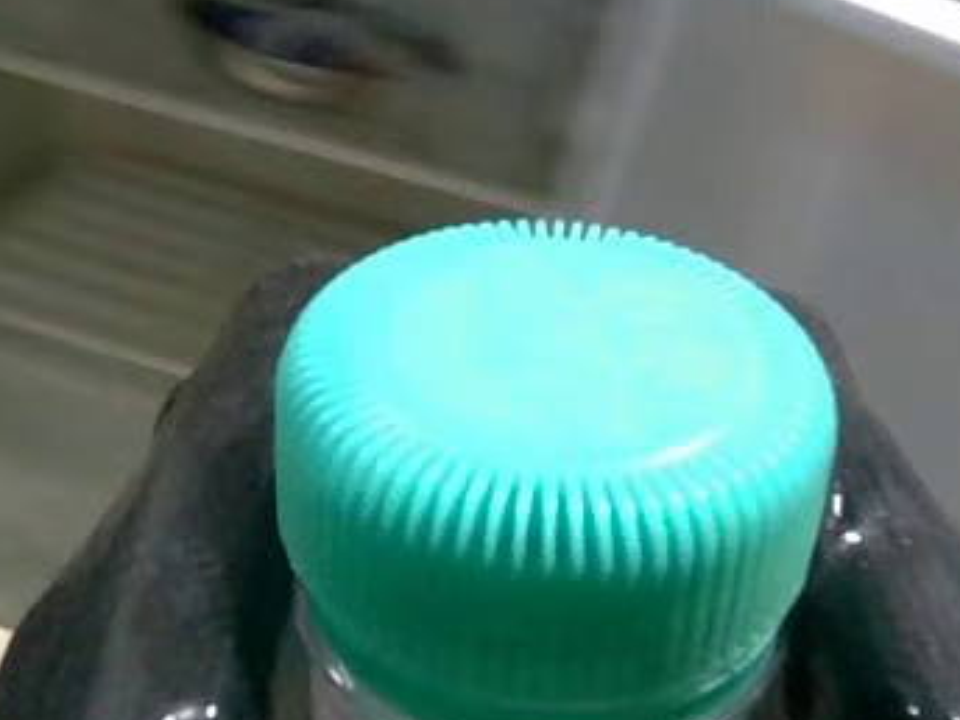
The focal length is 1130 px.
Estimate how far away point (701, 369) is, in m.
0.063
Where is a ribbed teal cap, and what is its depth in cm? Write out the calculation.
Position in the image: (562, 431)
Opposite edges: (277, 486), (827, 486)
Size in pixels = 827 - 277 = 550 px
Physical size ≈ 3.0 cm
Depth = focal length * physical size / size in pixels = 1130 * 3.0 / 550 = 6.2 cm
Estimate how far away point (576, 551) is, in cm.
5.5
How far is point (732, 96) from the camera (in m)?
0.304
